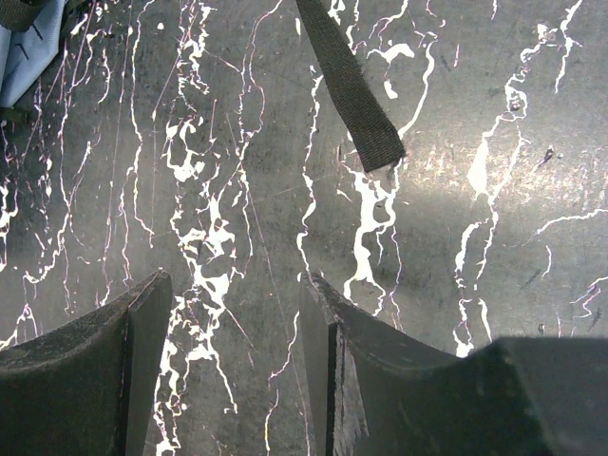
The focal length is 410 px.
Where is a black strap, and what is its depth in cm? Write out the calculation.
Location: (378, 142)
Edge pixels: (328, 90), (362, 74)
Span in pixels = √((362 - 328)² + (90 - 74)²) = 38 px
Physical span ≈ 2.0 cm
Distance = focal length · physical span / span in pixels = 410 · 2.0 / 38 = 21.6 cm
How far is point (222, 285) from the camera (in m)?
0.281
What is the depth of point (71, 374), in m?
0.066
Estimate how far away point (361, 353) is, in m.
0.072
